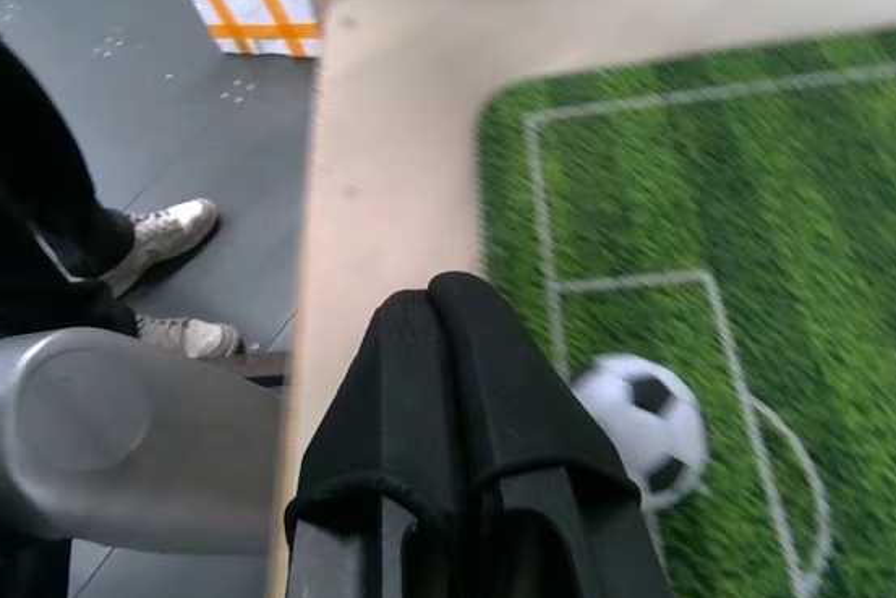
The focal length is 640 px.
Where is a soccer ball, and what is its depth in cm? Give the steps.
Pixel: (644, 405)
Edge pixels: (612, 355), (692, 492)
Size in pixels = sqrt((692 - 612)^2 + (492 - 355)^2) = 159 px
Actual size: about 2.3 cm
Distance from the camera = focal length * actual size / size in pixels = 640 * 2.3 / 159 = 9.3 cm
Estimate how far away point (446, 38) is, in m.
0.180
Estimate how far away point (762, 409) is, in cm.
10.8
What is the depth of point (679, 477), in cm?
9.2
